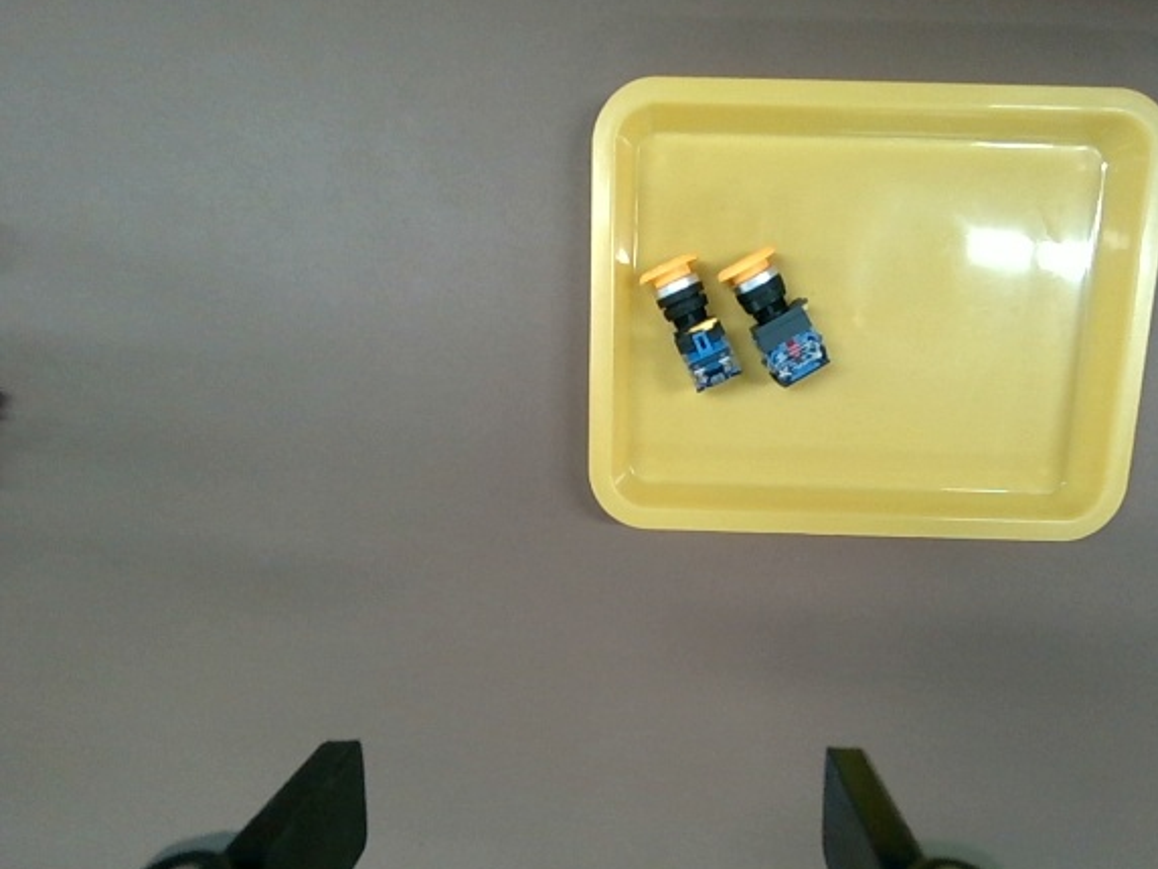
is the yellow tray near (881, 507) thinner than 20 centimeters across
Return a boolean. False
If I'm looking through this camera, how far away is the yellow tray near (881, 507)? The camera is 49.4 centimeters from the yellow tray near (881, 507).
